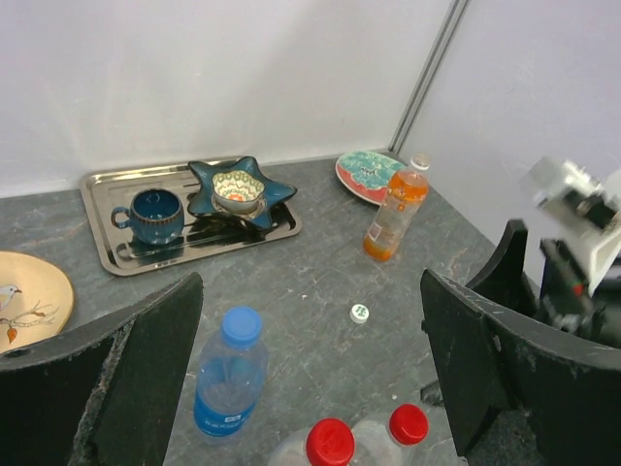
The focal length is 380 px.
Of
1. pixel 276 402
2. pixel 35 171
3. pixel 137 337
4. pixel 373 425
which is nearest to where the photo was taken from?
pixel 137 337

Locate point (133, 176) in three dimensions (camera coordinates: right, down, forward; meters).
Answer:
(-0.348, -0.111, 0.719)

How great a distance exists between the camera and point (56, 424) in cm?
6.6

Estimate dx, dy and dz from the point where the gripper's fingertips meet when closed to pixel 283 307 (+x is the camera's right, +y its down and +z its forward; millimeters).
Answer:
(-49, 96, 449)

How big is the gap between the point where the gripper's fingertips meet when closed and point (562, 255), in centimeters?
19.0

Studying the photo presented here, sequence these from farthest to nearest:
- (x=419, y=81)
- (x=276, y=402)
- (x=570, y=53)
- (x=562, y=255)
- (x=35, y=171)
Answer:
(x=419, y=81), (x=570, y=53), (x=35, y=171), (x=276, y=402), (x=562, y=255)

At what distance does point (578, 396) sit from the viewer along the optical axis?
6.2 cm

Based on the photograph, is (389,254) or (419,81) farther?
(419,81)

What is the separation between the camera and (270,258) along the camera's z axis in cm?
66.5

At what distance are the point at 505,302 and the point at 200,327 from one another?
1.313ft

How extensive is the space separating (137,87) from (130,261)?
0.972ft

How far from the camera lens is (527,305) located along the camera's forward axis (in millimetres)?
296

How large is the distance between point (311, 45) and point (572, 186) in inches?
26.36

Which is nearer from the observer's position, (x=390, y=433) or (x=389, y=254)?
(x=390, y=433)

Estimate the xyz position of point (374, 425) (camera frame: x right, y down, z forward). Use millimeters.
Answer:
(56, 186, 366)

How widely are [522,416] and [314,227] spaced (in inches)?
26.67

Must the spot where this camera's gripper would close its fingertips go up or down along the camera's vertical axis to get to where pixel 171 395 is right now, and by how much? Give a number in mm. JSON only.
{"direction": "down", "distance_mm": 31}

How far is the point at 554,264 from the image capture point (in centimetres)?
24.2

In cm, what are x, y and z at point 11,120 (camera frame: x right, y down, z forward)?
(-46.5, -17.3, 57.2)

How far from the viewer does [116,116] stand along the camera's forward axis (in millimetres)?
651

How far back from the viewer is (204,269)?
61.3cm

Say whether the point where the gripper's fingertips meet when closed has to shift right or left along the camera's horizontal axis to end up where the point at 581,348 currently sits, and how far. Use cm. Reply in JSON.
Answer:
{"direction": "right", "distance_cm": 5.7}

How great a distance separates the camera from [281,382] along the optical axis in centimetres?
51.0

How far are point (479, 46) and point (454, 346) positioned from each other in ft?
3.052

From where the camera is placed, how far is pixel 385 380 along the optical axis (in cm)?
55.2

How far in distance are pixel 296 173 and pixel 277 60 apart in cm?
24.2
